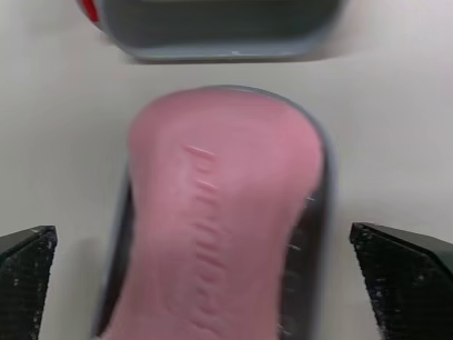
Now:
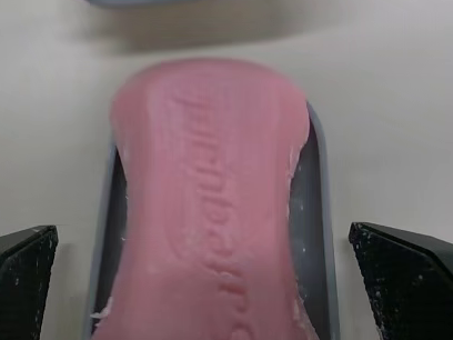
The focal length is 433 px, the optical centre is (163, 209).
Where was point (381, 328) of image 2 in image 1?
on the gripper
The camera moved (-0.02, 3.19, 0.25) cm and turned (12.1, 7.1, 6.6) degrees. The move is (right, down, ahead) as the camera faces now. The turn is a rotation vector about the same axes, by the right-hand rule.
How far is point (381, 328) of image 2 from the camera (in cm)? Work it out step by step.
Same point in image 1: it moves with the camera, so can't triangulate
Estimated depth ≈ 8.8 cm
